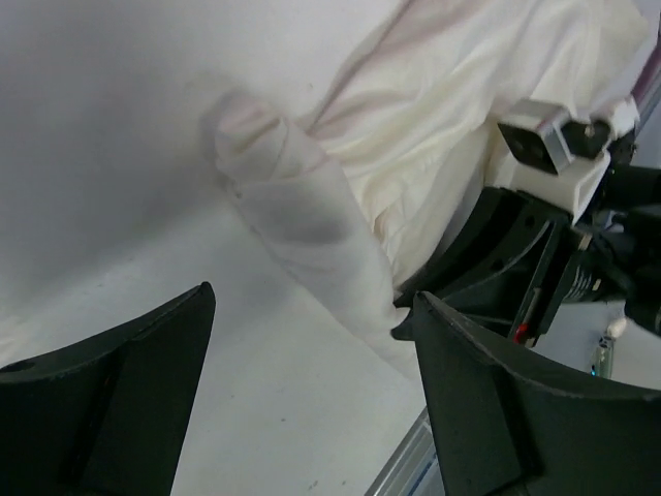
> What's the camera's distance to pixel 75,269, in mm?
Maybe 161 mm.
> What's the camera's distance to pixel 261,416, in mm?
Maybe 256 mm.
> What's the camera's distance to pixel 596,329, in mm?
Maybe 814 mm.
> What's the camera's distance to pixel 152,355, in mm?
Maybe 99 mm.
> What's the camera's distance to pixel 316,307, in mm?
Maybe 260 mm.
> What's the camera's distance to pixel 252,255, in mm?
Maybe 216 mm.
